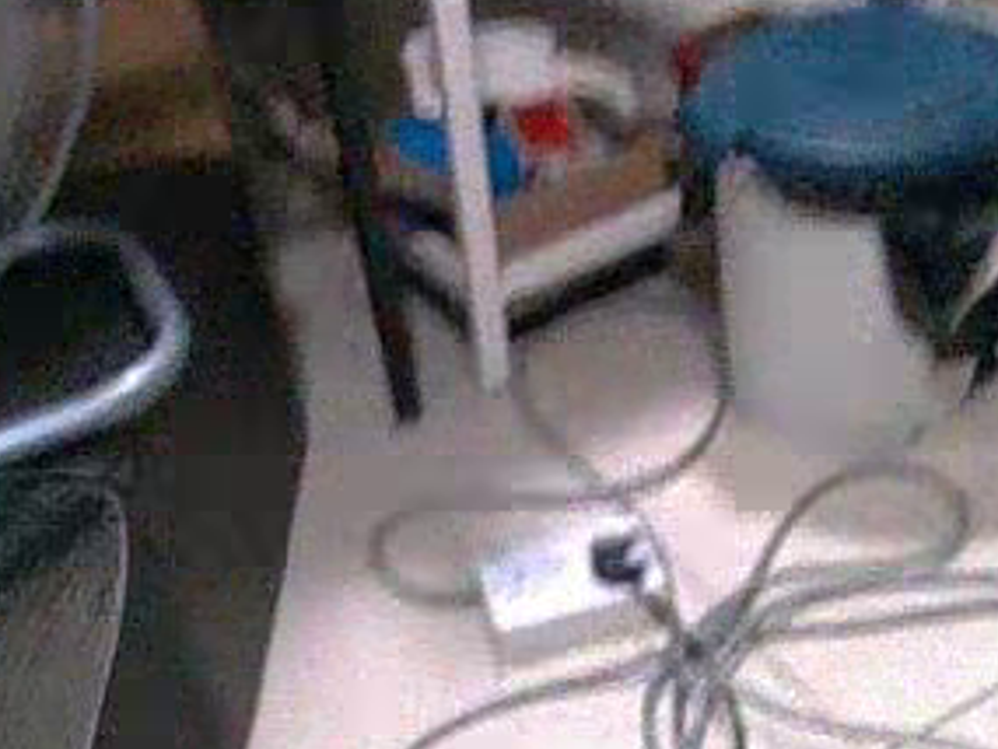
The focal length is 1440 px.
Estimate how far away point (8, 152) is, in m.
0.73
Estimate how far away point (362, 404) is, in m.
1.28
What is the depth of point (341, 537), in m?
1.15
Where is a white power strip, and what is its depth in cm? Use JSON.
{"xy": [562, 593], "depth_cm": 103.7}
